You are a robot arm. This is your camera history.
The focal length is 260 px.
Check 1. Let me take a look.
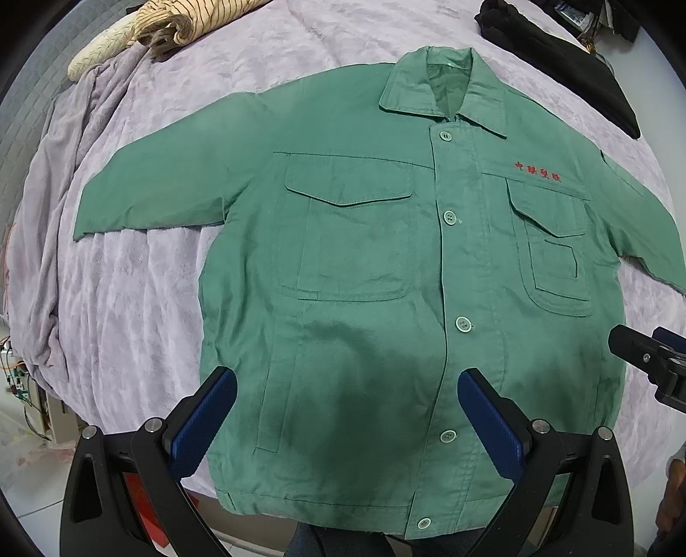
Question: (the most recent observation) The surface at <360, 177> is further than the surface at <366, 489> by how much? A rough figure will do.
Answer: 0.07 m

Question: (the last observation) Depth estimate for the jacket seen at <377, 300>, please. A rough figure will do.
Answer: 0.24 m

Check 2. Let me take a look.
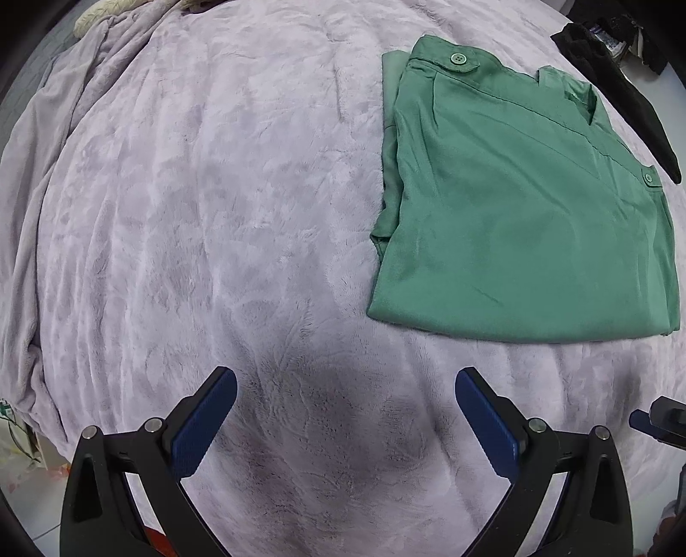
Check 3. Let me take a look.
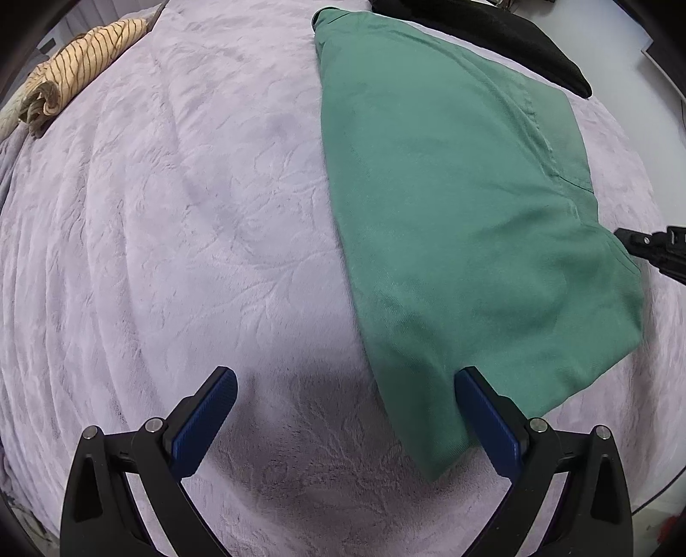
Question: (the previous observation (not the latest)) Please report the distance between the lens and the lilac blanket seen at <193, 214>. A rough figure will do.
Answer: 0.18 m

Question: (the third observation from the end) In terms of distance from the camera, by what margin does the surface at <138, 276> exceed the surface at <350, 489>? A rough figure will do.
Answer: 0.07 m

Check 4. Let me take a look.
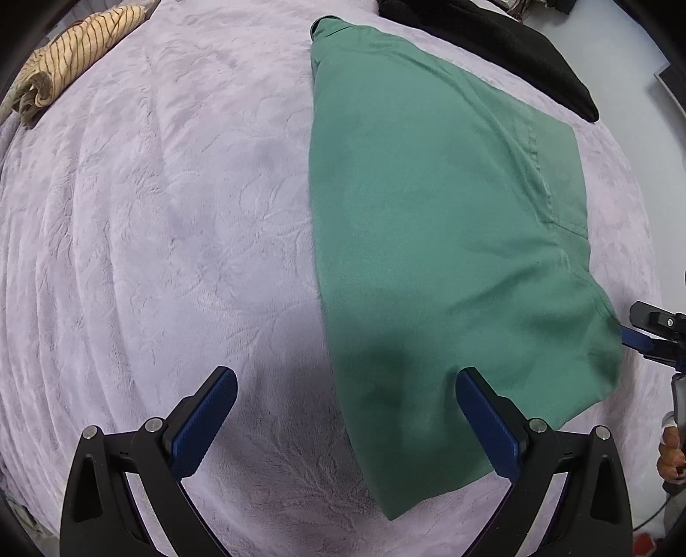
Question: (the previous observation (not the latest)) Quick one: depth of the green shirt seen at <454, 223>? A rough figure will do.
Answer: 0.16 m

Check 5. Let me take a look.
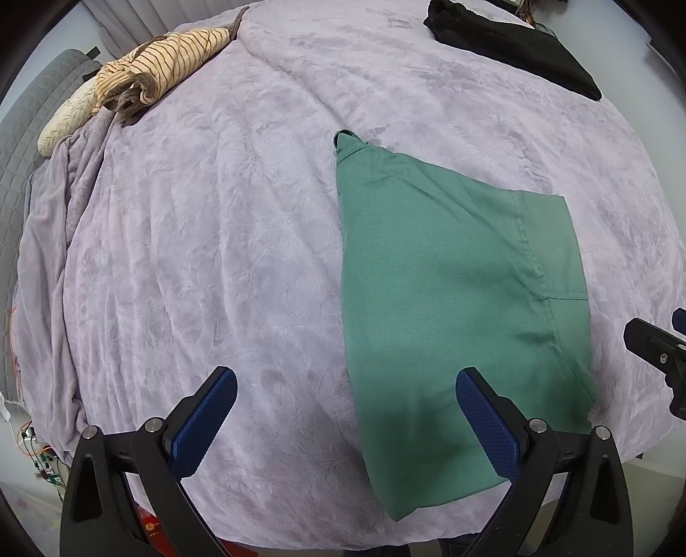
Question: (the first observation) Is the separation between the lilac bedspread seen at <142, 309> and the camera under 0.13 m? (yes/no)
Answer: No

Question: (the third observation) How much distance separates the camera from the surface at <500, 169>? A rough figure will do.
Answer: 0.18 m

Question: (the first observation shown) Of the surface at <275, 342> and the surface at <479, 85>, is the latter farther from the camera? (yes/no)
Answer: Yes

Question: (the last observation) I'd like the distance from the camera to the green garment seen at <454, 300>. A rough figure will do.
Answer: 0.20 m

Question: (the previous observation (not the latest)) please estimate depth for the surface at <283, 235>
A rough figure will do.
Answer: 0.20 m

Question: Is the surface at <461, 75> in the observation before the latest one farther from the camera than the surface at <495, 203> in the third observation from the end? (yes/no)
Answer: Yes

